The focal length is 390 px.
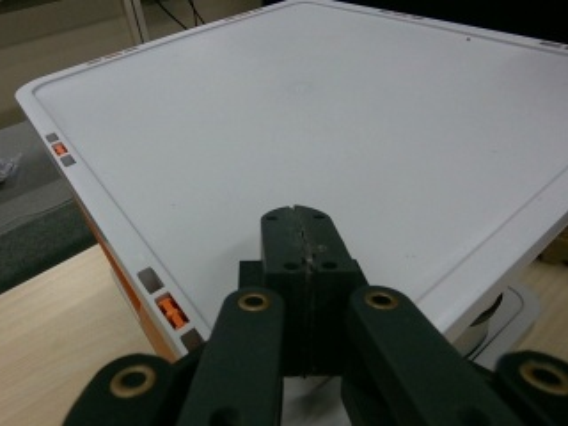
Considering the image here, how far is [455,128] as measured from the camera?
0.161m

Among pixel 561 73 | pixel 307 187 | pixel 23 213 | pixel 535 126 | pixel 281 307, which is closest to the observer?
pixel 281 307

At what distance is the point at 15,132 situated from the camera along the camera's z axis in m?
1.822

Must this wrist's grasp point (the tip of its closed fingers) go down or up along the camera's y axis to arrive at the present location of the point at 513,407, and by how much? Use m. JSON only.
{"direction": "down", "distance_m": 0.019}

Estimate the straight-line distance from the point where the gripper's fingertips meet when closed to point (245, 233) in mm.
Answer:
16

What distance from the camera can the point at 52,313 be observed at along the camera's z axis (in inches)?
11.98

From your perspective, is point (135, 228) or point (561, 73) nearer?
point (135, 228)

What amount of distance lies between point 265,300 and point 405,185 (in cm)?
8.4

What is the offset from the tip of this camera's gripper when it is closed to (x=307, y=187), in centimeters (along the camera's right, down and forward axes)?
(0.5, -1.6, 1.6)

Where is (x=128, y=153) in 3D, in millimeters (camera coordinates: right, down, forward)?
(-67, -26, 162)

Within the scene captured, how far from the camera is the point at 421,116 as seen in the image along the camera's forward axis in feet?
0.562

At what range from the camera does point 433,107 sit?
176 millimetres

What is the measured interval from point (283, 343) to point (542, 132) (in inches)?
5.69

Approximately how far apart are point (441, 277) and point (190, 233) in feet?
0.248

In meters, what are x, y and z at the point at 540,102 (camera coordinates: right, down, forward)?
(0.111, -0.048, 0.172)

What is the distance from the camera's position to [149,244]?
4.75 inches

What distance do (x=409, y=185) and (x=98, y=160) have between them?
4.91 inches

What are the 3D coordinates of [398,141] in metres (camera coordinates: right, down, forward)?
(0.046, -0.029, 0.158)

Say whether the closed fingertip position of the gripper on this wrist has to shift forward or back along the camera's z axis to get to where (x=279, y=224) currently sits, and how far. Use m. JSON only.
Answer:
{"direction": "back", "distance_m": 0.020}

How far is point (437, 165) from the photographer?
0.144 metres

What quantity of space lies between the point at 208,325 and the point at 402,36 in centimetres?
22.1

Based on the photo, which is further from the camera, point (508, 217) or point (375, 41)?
point (375, 41)

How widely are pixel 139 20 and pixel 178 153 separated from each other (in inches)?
53.68

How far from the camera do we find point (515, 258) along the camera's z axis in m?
0.107

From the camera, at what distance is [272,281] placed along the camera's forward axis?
0.246 feet

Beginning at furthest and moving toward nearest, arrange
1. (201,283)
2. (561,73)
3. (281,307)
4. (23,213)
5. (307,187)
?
(23,213) → (561,73) → (307,187) → (201,283) → (281,307)

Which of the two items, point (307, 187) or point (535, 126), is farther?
point (535, 126)
